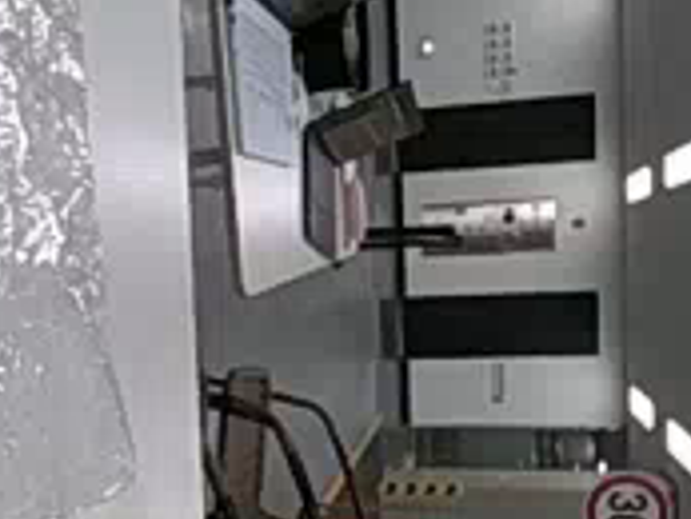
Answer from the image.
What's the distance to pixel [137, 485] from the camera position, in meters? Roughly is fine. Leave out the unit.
0.6
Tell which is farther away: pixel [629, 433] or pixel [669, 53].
pixel [629, 433]
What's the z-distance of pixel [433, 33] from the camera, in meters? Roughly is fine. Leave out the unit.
9.8
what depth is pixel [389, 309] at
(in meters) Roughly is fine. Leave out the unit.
9.6
